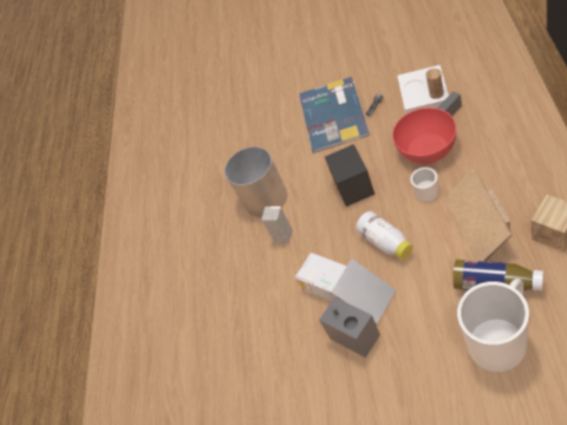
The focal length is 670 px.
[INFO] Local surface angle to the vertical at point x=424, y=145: 90°
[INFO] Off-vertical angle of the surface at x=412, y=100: 88°
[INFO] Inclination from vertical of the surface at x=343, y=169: 90°
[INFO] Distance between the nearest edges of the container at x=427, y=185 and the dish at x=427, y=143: 1.9 cm
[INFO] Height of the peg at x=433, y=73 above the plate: 5.4 cm
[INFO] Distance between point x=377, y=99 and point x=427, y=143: 15.5 cm
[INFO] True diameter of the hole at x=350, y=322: 2.2 cm
